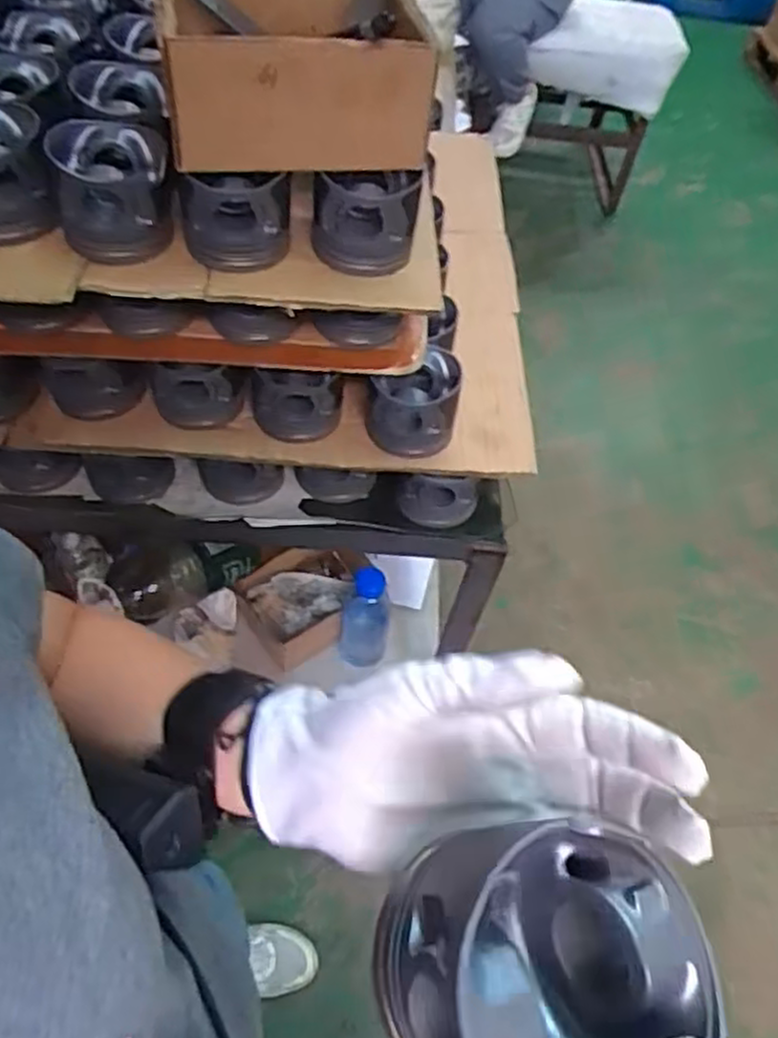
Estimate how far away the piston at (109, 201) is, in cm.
61.6
